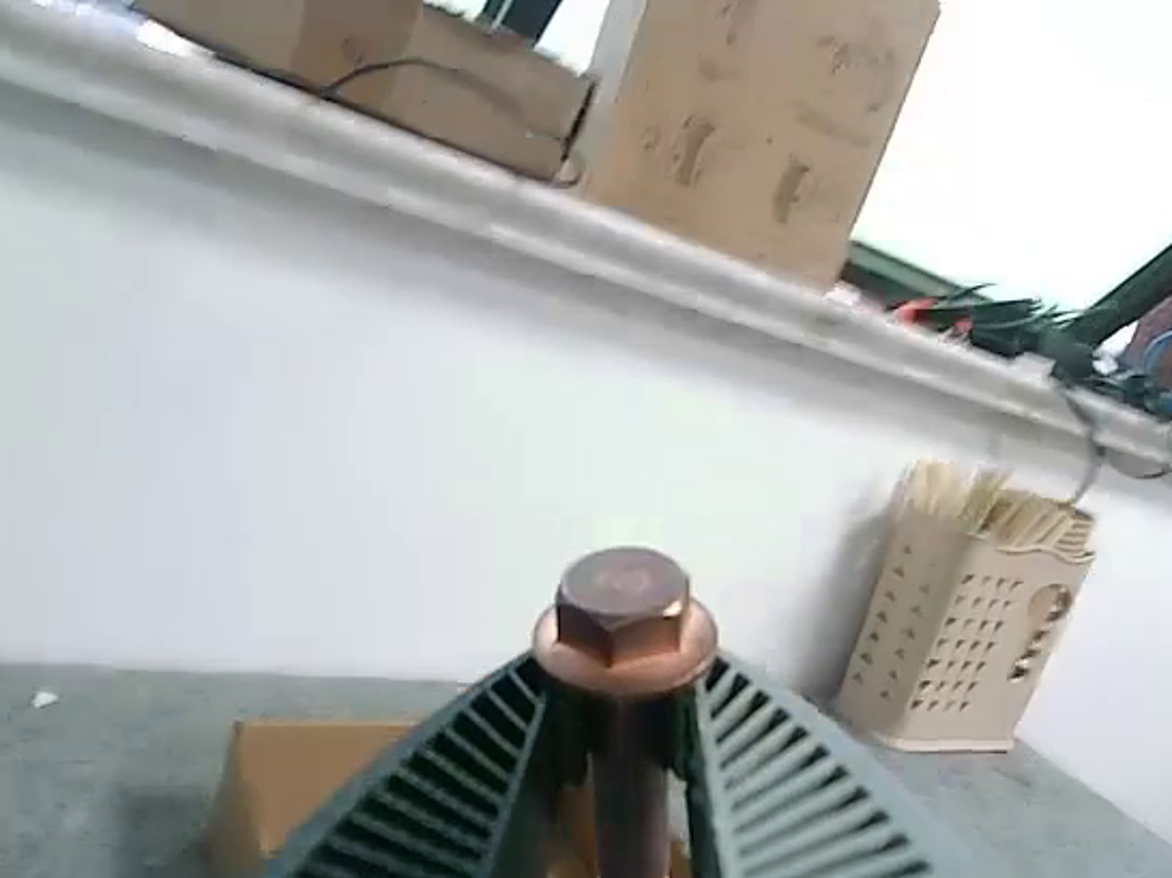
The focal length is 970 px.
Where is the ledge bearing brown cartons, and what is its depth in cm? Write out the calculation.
Location: (758, 119)
Edge pixels: (600, 39), (883, 147)
Size in pixels = √((883 − 600)² + (147 − 39)²) = 303 px
Actual size ≈ 15.3 cm
Depth = focal length × actual size / size in pixels = 970 × 15.3 / 303 = 49.0 cm
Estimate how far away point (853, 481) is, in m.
0.660
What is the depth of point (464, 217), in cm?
45.0
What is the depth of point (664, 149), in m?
0.464
